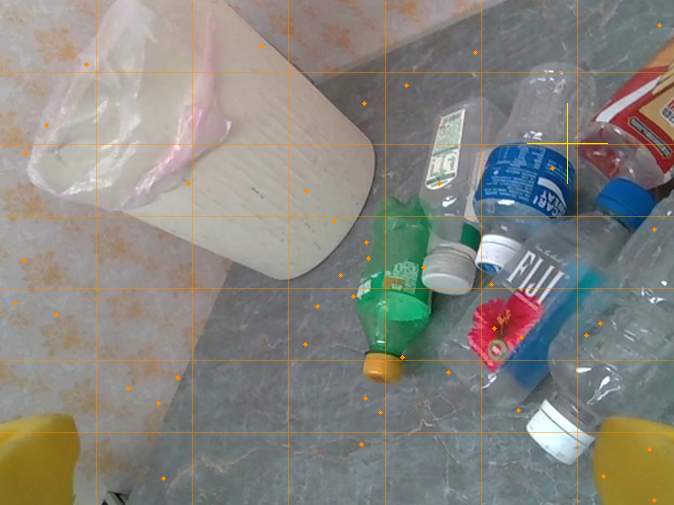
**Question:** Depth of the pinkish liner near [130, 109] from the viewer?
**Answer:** 41.4cm

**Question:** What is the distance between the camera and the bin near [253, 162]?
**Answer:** 49.0cm

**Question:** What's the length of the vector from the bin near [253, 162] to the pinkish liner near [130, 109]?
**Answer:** 12.0cm

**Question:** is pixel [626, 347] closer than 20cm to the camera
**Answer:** no

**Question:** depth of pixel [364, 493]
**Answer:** 40.0cm

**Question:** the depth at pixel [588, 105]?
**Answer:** 36.3cm

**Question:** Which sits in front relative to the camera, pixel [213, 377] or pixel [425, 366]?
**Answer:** pixel [425, 366]

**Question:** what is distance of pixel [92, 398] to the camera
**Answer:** 72.7cm

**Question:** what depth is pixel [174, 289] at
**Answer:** 80.0cm

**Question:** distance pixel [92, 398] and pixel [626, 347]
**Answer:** 70.3cm

